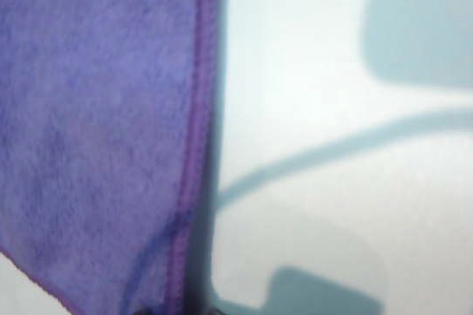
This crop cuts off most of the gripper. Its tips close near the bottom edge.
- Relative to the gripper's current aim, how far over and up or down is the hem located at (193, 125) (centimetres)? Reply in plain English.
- Lining the jaws up with the hem located at (193, 125) requires a translation of 0.3 centimetres right and 3.9 centimetres up.
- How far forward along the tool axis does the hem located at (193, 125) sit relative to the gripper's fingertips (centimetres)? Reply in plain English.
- Ignoring sideways offset, the hem located at (193, 125) is ahead of the fingertips along the gripper's axis by 2.3 centimetres.
